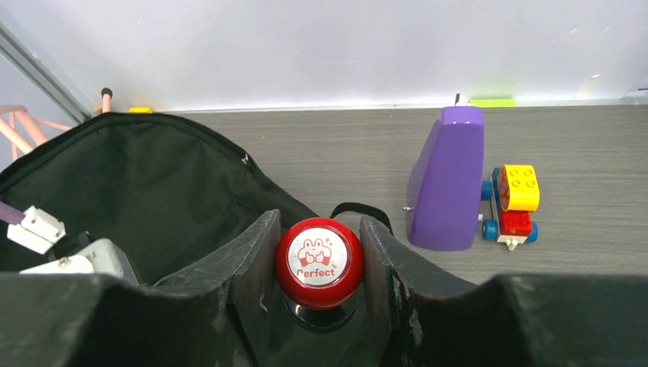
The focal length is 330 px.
Camera-to-spot at pixel (516,166) range? I need it in cm. Tell me briefly. -> Its depth is about 40.7cm.
What's the depth to the spot at pixel (46,93)? I need it in cm. Tell me briefly. -> Approximately 72.1cm.
Which is farther from the spot the photo was taken from, the spot at pixel (234,251) or the spot at pixel (447,151)? Tell me briefly. -> The spot at pixel (447,151), I'd say.
In this image, which is closer: the spot at pixel (215,280) or the spot at pixel (538,178)? Tell me briefly. -> The spot at pixel (215,280) is closest.
Camera-to-spot at pixel (624,173) range? I need it in cm. Tell me briefly. -> I'd say 47.1cm.
